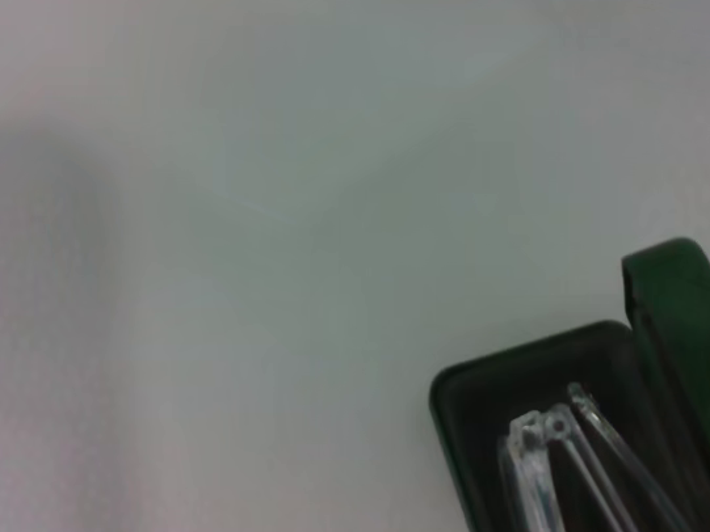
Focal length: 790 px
From the camera, how far is the point at (218, 210)?
[A] 28.5cm [B] 184.9cm [C] 53.2cm [D] 99.1cm
A
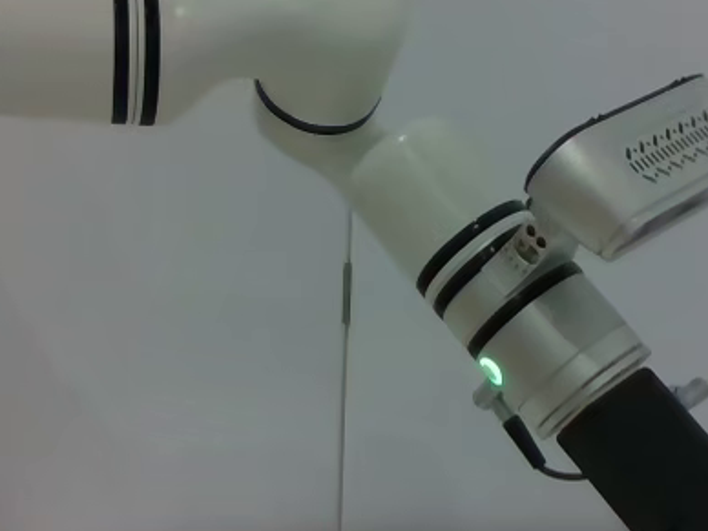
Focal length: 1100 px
From the camera, how far is the point at (24, 528)?
[A] 10.7cm [B] 73.4cm [C] 38.6cm [D] 20.4cm
B
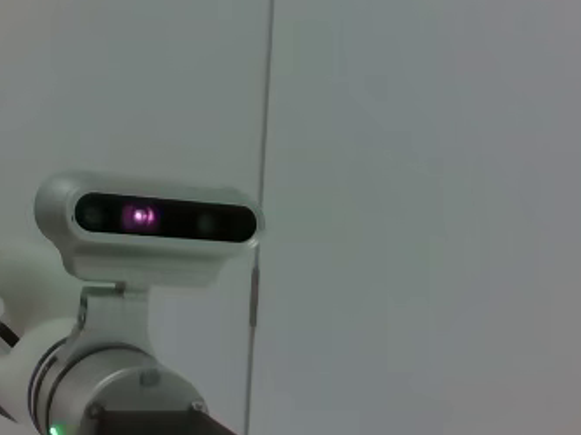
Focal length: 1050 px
From the camera, how far is the point at (346, 421)?
[A] 30.8cm [B] 49.7cm [C] 80.2cm
C
